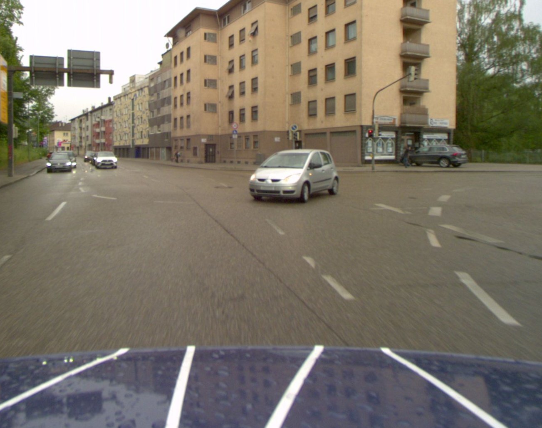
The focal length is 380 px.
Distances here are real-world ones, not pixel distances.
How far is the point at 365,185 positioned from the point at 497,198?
4759 millimetres

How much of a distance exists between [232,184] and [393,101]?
1971cm

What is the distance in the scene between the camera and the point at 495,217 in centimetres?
1084

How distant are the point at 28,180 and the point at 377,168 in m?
24.4

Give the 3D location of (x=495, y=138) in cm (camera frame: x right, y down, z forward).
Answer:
(2372, -859, 4678)

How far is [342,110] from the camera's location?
105 ft

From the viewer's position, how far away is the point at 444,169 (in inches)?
1184

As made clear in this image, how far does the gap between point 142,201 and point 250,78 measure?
29.9 metres

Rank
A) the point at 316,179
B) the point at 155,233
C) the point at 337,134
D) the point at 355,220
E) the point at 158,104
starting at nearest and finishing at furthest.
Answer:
the point at 155,233 → the point at 355,220 → the point at 316,179 → the point at 337,134 → the point at 158,104

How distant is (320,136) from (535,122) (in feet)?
77.9

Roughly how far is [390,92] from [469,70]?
48.9ft

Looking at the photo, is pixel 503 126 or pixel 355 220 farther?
pixel 503 126

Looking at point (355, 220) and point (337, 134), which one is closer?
point (355, 220)

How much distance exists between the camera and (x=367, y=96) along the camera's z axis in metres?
30.3

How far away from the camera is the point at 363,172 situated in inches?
1090

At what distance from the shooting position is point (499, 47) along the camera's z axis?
40.5 meters

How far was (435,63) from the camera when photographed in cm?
3413

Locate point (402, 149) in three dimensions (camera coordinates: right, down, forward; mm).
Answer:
(10308, -5450, 33447)

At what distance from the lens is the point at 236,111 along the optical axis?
134 ft

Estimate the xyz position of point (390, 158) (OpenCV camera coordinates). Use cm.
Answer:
(926, -465, 3301)

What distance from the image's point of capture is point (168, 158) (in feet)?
184

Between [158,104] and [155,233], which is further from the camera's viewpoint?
[158,104]

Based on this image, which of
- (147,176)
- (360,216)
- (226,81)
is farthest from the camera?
(226,81)
